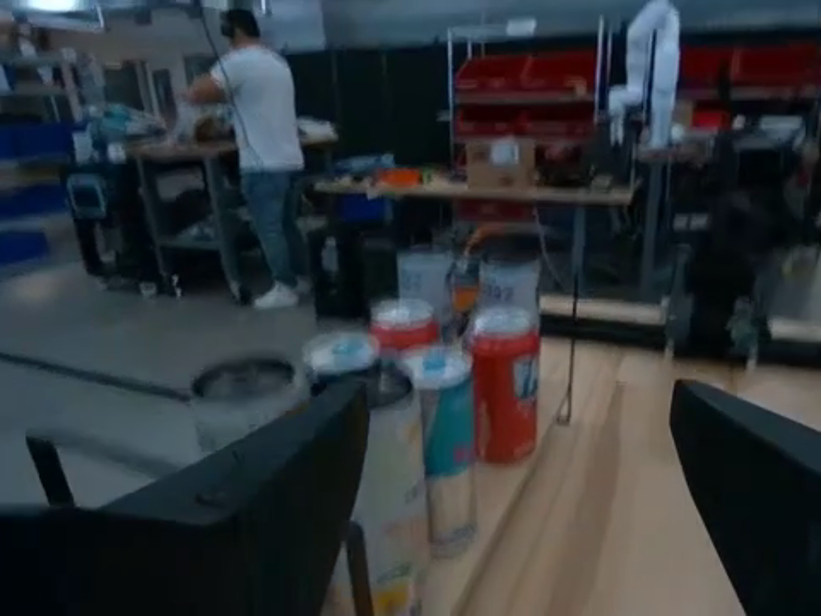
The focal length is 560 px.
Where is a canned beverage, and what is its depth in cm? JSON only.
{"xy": [437, 365], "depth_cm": 35.5}
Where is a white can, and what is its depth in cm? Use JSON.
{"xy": [426, 266], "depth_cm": 53.9}
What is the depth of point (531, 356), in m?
0.45
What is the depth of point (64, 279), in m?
3.85
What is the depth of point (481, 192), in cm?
295.8
